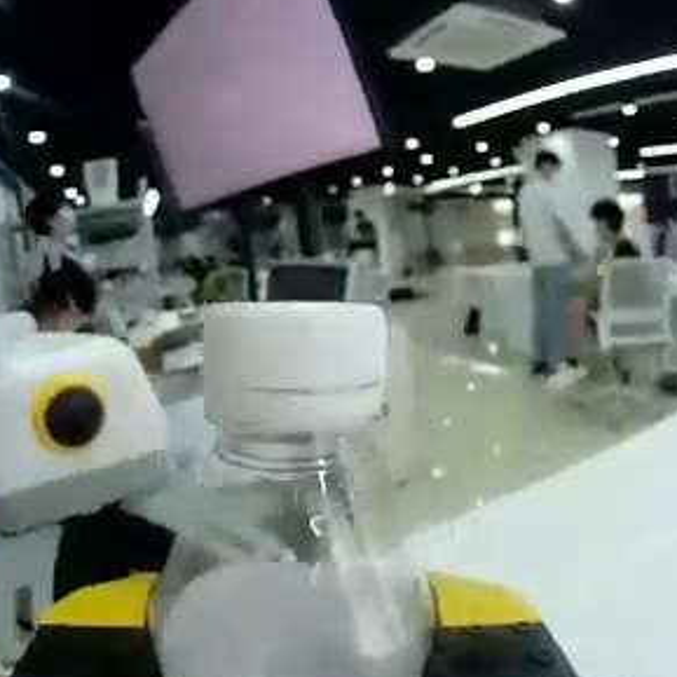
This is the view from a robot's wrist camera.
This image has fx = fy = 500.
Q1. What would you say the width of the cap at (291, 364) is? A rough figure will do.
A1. approximately 20 mm

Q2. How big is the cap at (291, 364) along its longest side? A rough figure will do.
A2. approximately 29 mm

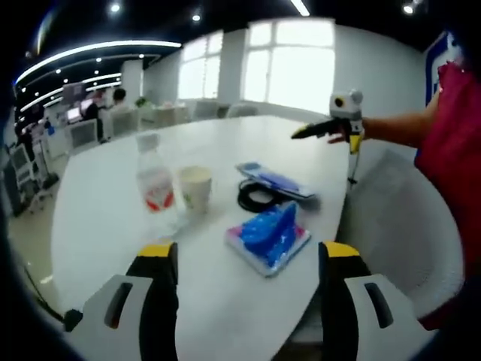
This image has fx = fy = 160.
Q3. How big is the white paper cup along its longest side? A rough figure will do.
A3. approximately 95 mm

